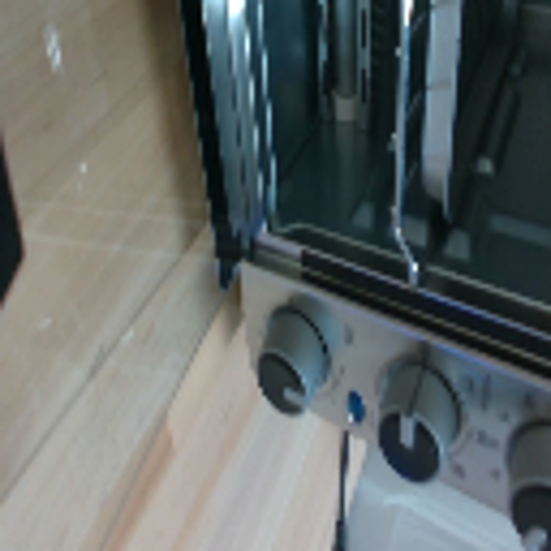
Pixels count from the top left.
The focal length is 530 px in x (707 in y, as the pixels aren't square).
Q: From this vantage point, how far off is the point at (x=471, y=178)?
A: 11.5 inches.
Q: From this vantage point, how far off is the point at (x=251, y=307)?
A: 11.9 inches.
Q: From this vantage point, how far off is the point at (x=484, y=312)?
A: 9.6 inches.
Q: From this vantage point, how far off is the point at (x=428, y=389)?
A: 9.9 inches.
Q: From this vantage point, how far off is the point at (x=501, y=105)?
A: 13.0 inches.
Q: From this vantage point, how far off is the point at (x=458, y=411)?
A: 10.2 inches.
